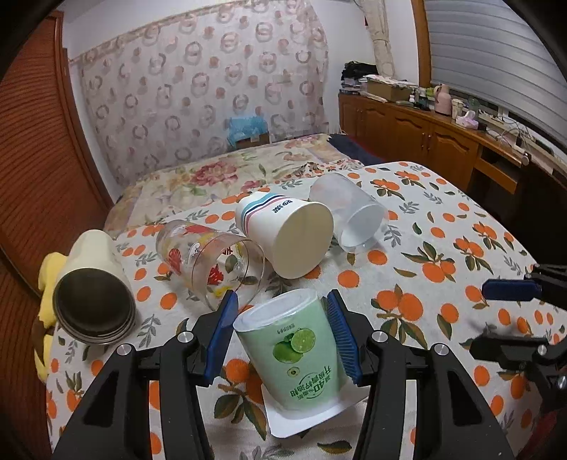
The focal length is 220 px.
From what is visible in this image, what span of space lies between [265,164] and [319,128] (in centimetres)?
124.7

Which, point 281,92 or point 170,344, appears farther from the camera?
point 281,92

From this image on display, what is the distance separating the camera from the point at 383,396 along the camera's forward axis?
48 mm

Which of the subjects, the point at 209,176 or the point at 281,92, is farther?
the point at 281,92

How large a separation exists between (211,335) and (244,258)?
5.71 inches

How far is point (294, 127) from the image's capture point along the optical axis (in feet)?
6.311

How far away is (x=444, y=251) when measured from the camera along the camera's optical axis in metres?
0.201

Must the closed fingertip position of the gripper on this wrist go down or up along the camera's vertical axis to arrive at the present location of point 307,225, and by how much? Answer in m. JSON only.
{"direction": "up", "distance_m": 0.048}

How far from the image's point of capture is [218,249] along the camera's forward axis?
5.98 inches

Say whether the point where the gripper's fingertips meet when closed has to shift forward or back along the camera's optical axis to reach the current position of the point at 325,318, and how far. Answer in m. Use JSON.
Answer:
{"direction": "back", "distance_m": 0.030}

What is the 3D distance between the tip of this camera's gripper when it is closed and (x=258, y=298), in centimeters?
6.7

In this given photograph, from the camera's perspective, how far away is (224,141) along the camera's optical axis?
1851 millimetres

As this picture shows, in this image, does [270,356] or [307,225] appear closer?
[270,356]

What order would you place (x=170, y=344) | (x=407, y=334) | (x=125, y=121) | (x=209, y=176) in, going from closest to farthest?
(x=170, y=344) → (x=407, y=334) → (x=209, y=176) → (x=125, y=121)

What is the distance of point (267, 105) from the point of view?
1.745m

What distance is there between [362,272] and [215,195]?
83.8 cm

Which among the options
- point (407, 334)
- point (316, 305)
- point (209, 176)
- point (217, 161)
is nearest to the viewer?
point (316, 305)

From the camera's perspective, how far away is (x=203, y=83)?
1.439 metres

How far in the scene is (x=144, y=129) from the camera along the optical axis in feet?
4.880

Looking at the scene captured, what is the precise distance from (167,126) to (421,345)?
7.079 ft

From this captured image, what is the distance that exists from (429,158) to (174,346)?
1564 millimetres

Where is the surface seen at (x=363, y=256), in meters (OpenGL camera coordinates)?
(0.081, -0.016, -0.213)

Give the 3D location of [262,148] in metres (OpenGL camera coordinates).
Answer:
(-0.135, 0.594, -1.298)

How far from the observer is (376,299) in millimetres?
175

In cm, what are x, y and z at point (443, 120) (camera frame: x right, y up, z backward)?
(100.5, 76.0, -93.3)

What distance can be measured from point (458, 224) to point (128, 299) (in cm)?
41.0

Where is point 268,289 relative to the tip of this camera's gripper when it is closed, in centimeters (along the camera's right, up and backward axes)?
(-1.4, -1.0, -6.7)
